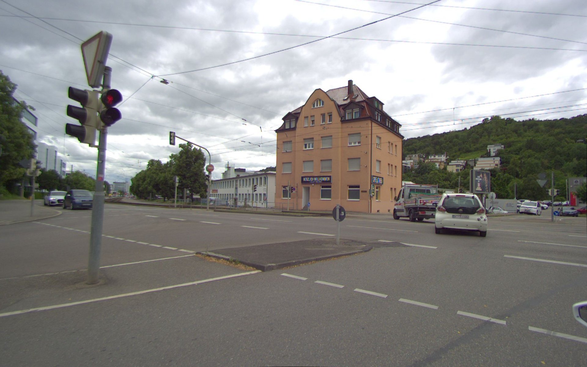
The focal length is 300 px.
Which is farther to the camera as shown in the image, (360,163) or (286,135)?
(286,135)

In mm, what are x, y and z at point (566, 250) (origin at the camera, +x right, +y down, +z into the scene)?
(6821, 1577, 7597)

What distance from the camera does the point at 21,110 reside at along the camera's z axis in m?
35.4

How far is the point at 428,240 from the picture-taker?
8832 mm

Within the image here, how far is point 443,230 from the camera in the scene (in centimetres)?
1100

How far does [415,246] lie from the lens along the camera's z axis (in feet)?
25.9

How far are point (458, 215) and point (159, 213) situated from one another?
16.8m

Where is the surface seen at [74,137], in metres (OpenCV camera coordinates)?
(-3.39, -0.71, 4.60)

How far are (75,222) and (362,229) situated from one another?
1255 cm

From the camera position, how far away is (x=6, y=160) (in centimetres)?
3129

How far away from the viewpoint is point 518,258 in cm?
662

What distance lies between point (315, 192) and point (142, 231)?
33.1 m

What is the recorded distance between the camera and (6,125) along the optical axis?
3169 cm

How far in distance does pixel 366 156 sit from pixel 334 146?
4857mm

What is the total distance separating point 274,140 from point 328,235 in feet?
128

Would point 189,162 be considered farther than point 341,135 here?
Yes

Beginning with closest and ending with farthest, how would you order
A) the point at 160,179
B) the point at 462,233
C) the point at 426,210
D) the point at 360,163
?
the point at 462,233 < the point at 426,210 < the point at 360,163 < the point at 160,179

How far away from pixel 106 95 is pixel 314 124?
3918 cm

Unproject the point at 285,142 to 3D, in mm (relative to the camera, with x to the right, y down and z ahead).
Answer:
(-1554, -6410, 46465)

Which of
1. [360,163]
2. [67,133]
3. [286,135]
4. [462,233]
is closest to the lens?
[67,133]

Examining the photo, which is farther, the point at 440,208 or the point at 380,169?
the point at 380,169

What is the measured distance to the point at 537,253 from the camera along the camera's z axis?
23.4ft

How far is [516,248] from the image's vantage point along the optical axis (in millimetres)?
8058
